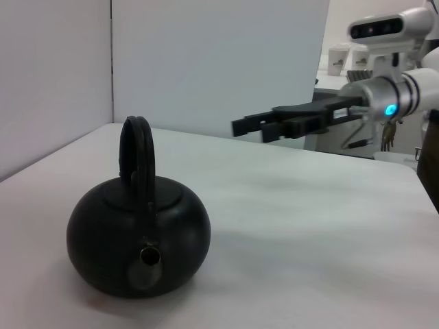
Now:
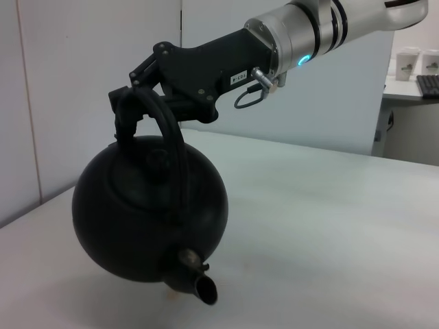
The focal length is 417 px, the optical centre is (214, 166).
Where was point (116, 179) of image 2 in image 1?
moved
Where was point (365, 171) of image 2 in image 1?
[299, 165]
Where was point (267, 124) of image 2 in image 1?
[204, 118]
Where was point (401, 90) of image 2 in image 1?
[332, 85]
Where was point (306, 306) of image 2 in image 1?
[241, 306]
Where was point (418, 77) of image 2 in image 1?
[348, 72]
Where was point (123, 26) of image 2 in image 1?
[45, 13]
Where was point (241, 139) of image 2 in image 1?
[177, 134]
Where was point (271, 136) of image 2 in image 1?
[208, 131]
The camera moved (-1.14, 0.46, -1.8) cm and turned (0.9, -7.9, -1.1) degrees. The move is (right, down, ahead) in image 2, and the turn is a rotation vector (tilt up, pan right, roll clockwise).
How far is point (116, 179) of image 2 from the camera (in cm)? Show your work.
Match in image 1: it moved, so can't triangulate
Depth by eye ≈ 32.3 cm
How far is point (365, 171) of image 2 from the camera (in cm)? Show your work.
Match in image 1: (299, 165)
Lens distortion: small
With the camera's turn undone = (299, 165) rotated by (-0.9, 7.9, 1.1) degrees = (361, 174)
Parallax in x = 361 − 365 = -4 px, too small to triangulate
Depth by eye ≈ 70.3 cm
